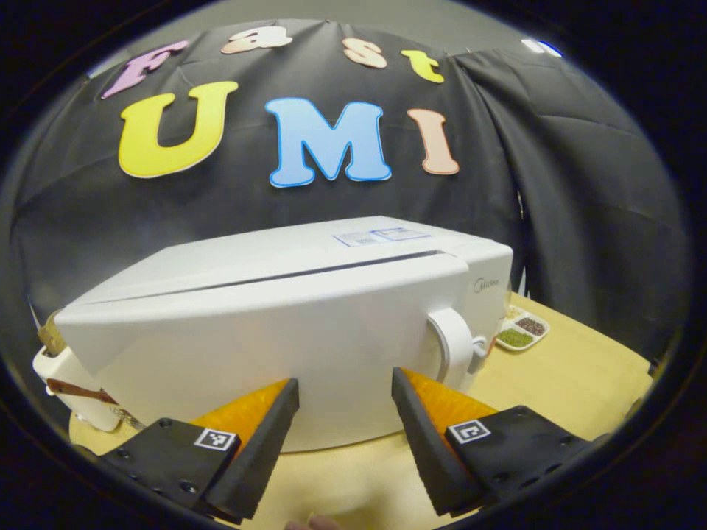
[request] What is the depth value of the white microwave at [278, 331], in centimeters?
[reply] About 12.5 centimeters
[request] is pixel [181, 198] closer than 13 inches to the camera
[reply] No
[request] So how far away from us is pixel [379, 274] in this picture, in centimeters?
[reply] About 14.4 centimeters
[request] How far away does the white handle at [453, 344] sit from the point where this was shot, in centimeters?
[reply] About 13.8 centimeters
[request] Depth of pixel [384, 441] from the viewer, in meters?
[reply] About 0.219 meters
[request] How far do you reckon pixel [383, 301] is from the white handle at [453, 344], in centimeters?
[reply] About 6.0 centimeters
